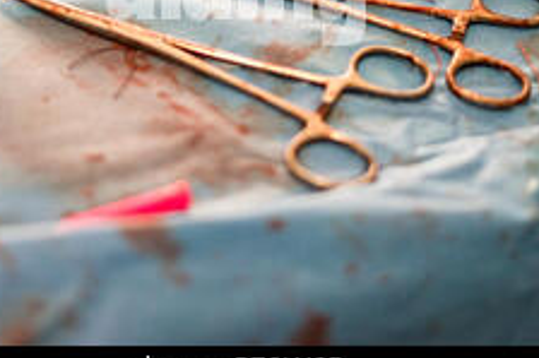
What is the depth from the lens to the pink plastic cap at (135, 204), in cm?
42.7
